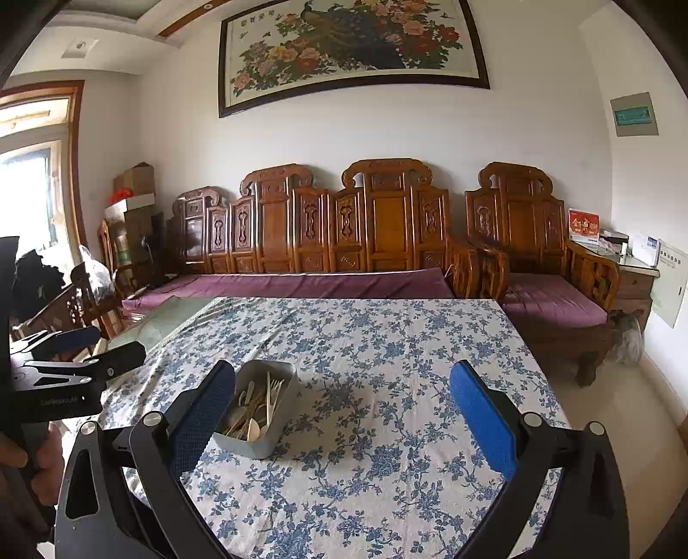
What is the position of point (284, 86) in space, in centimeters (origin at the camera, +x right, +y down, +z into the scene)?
(-37.7, -131.6, 130.4)

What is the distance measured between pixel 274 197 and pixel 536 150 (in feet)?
5.592

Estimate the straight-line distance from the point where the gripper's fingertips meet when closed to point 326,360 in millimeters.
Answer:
498

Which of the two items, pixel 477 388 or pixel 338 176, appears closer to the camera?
pixel 477 388

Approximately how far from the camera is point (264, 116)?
1424mm

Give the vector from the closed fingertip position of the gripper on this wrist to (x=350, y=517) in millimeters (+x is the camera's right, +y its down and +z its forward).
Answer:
(10, 270, 131)

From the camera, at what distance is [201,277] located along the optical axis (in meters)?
1.702

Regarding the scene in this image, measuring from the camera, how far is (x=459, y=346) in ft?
1.976

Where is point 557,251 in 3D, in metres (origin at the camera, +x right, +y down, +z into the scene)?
(1.310, -0.237, 1.205)

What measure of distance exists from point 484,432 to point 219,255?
1.909 metres

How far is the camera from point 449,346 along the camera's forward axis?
610 millimetres

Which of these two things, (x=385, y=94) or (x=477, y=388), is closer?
(x=477, y=388)

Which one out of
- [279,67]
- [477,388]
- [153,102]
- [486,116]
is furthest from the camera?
[153,102]

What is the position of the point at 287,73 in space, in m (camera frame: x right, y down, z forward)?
(-0.360, -1.408, 1.262)

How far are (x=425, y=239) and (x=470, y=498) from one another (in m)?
1.327

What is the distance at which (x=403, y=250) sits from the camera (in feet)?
4.765

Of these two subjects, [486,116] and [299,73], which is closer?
[486,116]

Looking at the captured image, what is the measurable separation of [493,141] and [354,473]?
1.696m

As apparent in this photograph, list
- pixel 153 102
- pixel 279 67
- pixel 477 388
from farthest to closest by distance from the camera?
pixel 153 102
pixel 279 67
pixel 477 388

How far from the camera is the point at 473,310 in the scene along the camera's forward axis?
2.495 feet

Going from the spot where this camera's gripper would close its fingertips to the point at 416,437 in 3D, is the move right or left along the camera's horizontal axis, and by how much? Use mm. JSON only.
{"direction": "right", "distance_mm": 124}

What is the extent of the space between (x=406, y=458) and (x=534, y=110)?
1905mm

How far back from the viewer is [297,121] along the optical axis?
4.617 feet

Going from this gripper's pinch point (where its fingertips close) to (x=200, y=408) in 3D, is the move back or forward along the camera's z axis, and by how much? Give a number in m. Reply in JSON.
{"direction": "back", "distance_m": 0.048}

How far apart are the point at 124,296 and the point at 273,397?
1.694 meters

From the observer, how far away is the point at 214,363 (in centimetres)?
60.9

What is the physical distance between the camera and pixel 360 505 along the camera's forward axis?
10.95 inches
